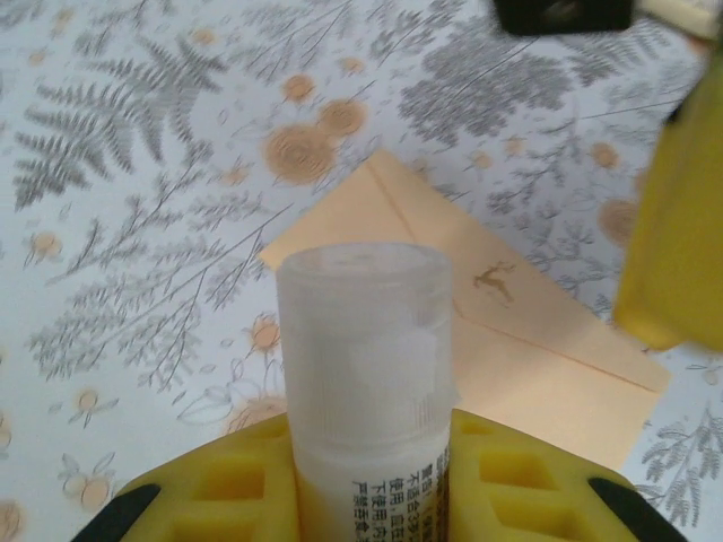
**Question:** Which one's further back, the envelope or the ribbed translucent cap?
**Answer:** In terms of distance to the camera, between the envelope and the ribbed translucent cap the larger belongs to the envelope.

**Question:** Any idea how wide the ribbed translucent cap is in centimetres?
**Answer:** The real-world width of the ribbed translucent cap is close to 2.3 centimeters.

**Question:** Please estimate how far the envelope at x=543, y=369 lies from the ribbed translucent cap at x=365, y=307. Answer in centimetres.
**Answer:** The segment joining the envelope at x=543, y=369 and the ribbed translucent cap at x=365, y=307 has a length of 21.9 centimeters.

